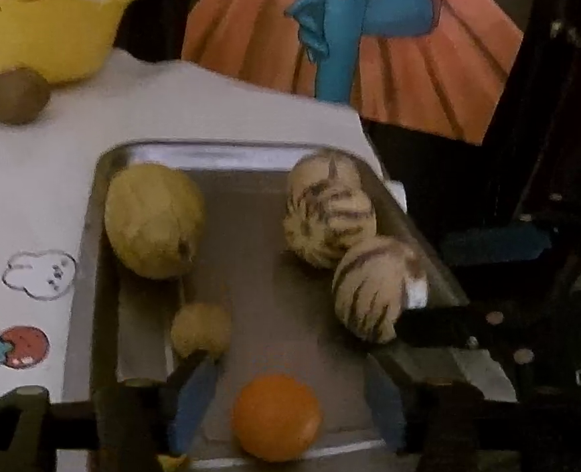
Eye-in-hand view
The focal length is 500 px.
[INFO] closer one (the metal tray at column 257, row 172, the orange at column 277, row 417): the orange
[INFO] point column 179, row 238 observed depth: 22 cm
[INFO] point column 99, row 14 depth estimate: 41 cm
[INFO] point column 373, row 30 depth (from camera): 78 cm
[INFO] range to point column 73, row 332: 20 cm
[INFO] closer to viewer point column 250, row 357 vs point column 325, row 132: point column 250, row 357
